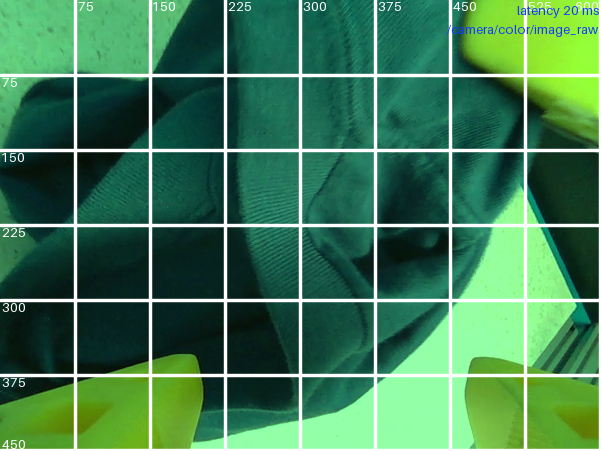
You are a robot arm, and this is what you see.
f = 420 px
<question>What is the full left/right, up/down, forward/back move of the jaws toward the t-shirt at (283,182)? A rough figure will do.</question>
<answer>11 millimetres to the left, 39 millimetres up, 19 millimetres forward</answer>
